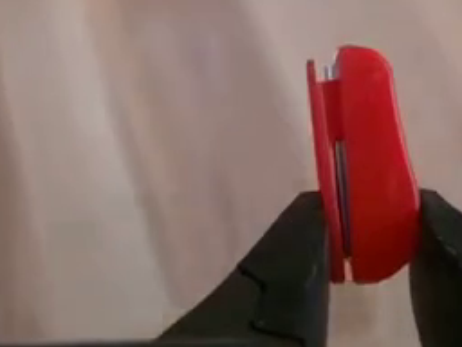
What does the small red plastic stapler measure across (cm)?

About 1.6 centimeters.

Estimate the actual length of the small red plastic stapler. Measure in cm.

About 4.0 centimeters.

Give me the depth of the small red plastic stapler. Measure in cm.

About 9.8 centimeters.

